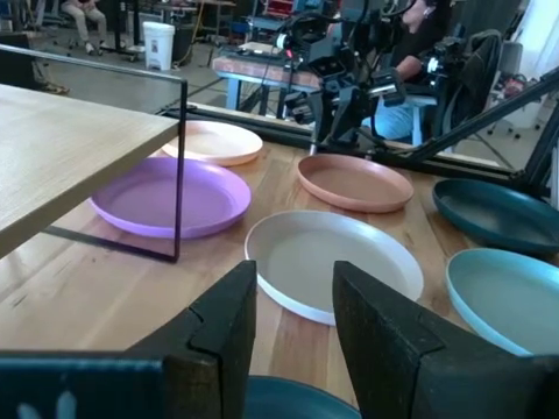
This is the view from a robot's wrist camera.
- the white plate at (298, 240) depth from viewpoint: 17.6 inches.
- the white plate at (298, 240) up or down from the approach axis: Down.
